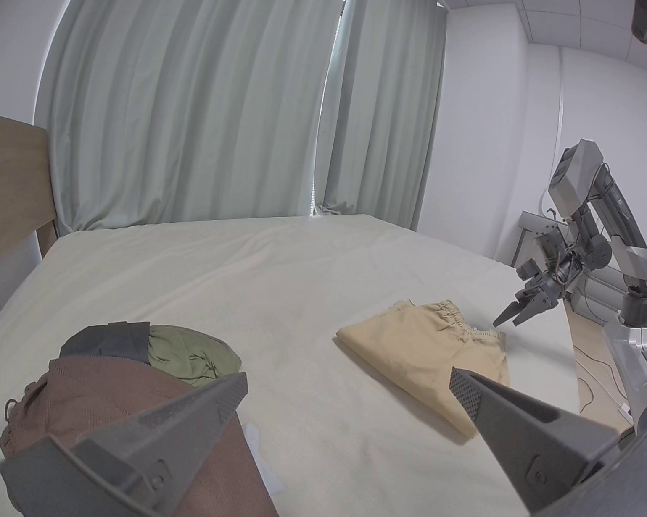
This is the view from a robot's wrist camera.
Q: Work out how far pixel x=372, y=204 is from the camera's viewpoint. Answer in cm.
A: 184.5 centimeters
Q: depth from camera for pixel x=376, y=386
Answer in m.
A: 0.278 meters
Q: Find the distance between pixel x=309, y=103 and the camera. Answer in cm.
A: 115.7 centimeters
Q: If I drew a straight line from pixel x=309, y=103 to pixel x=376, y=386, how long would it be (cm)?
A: 143.6 centimeters
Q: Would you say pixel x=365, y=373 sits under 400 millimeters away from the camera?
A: yes
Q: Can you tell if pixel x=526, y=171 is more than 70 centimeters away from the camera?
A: yes
